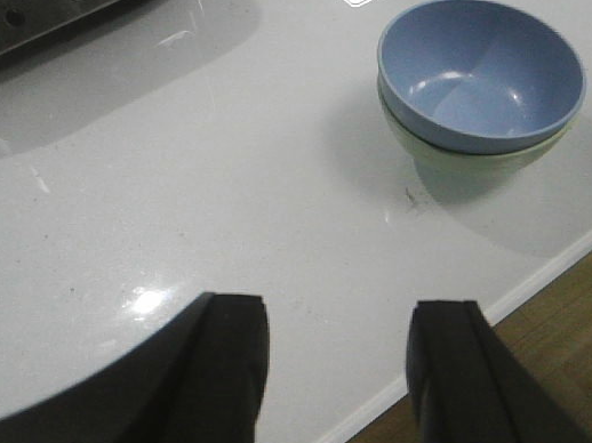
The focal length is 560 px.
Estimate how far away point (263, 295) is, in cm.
36.2
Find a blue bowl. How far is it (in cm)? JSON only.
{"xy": [480, 78], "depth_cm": 41.8}
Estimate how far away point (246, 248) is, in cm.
38.1
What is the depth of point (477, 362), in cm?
9.3
